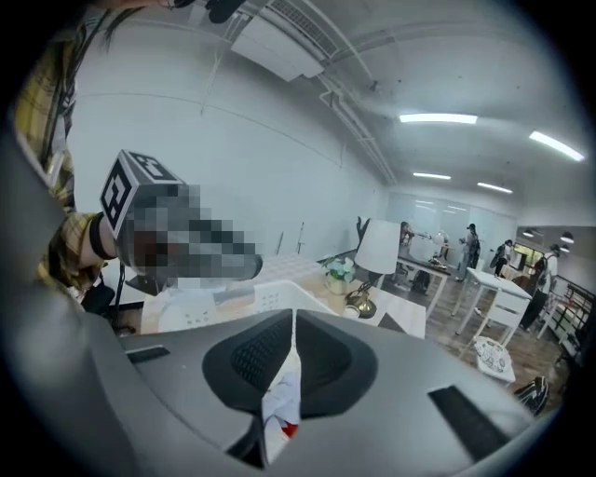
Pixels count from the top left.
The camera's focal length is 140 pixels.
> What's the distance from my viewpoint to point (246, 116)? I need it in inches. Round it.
approximately 49 inches
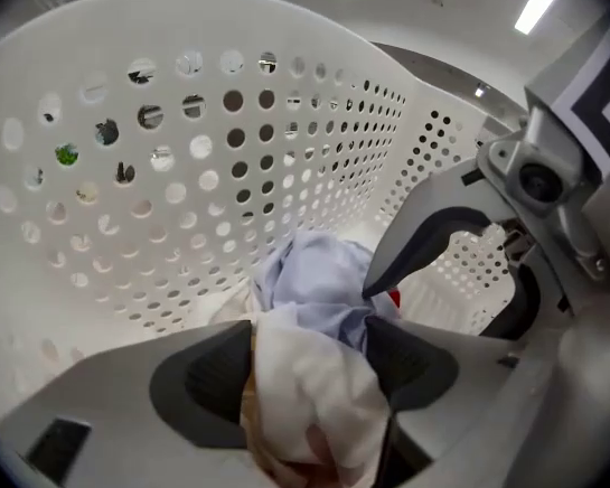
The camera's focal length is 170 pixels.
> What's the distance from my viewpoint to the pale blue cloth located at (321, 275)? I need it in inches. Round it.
approximately 4 inches
